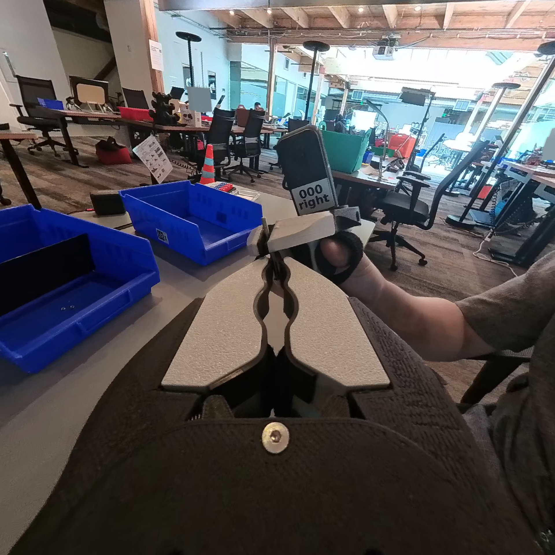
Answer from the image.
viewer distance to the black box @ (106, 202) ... 0.7 m
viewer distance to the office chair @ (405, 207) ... 1.9 m
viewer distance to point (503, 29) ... 4.6 m
